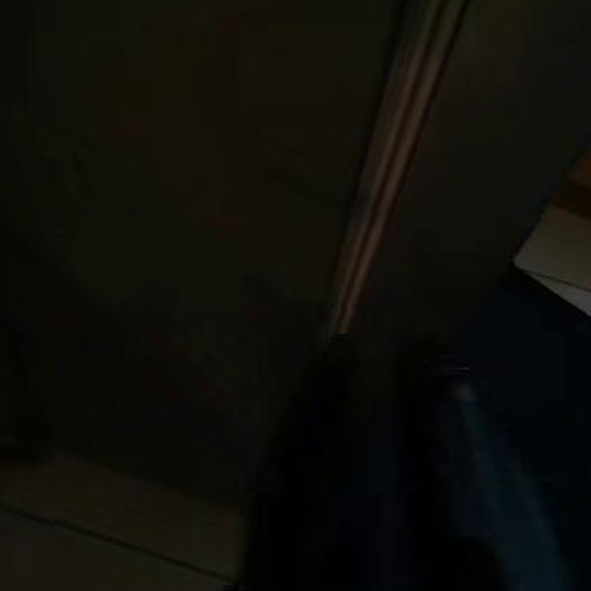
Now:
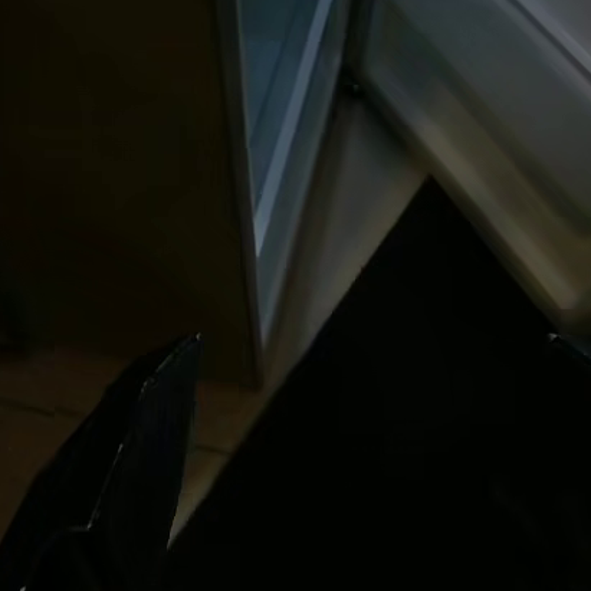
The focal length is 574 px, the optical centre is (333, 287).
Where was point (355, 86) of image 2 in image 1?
hidden
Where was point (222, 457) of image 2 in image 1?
[230, 582]
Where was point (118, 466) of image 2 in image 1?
on the gripper
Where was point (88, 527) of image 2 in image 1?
on the gripper
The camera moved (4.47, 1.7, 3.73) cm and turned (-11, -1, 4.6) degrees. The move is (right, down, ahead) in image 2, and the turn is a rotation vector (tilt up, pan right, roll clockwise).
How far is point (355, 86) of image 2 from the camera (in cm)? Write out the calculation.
In image 1: hidden, so can't triangulate
Depth by eye ~ 85.2 cm
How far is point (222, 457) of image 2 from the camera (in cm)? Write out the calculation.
In image 1: (230, 582)
Lens distortion: small
Without the rotation = (230, 582) rotated by (11, 1, -4.6) degrees = (266, 459)
Disparity in x = 266 - 222 = 44 px
Pixels from centre = 266 - 333 = -67 px
Depth = (focal length * move right - pixels from centre * move ahead) / disparity = (574 * 4.47 - (-67) * 3.73) / 44 = (2565.78 - (-249.91)) / 44 = 2815.69 / 44 = 64.0 cm
